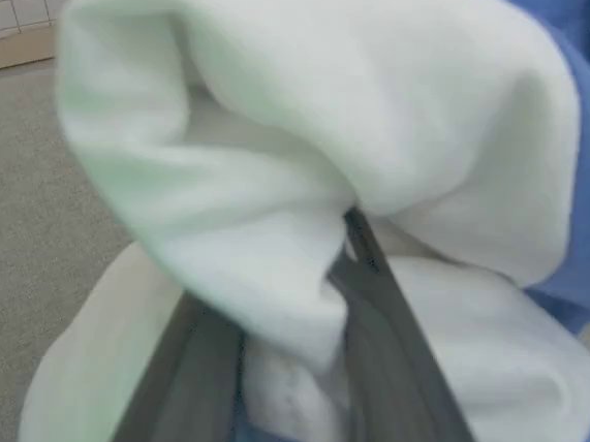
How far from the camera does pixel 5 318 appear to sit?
24.8cm

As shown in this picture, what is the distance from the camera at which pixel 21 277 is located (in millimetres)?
261

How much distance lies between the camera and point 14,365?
23.7 centimetres

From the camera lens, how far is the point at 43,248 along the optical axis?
10.72 inches

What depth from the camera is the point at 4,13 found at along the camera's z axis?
75.7 centimetres

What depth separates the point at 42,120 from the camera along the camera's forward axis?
328 mm
